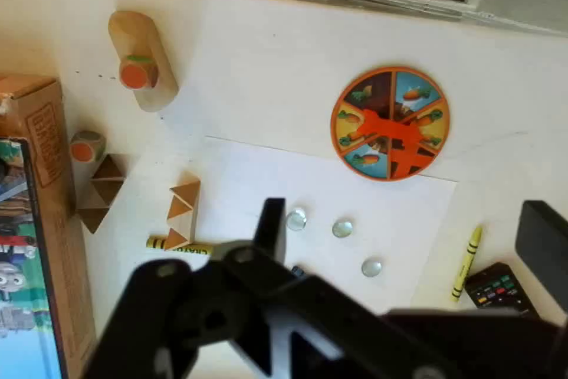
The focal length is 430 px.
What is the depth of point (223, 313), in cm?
11.4
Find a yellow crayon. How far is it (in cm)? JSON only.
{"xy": [473, 242], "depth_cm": 39.2}
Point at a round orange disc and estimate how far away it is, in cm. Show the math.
Location: (390, 117)
Edge pixels: (331, 123), (449, 123)
Size in pixels = 449 − 331 = 118 px
True size ≈ 9.5 cm
Distance = focal length × true size ÷ size in pixels = 430 × 9.5 ÷ 118 = 34.6 cm
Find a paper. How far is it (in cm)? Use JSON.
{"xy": [395, 211], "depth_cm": 38.2}
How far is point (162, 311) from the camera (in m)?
0.09
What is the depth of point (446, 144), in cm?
35.7
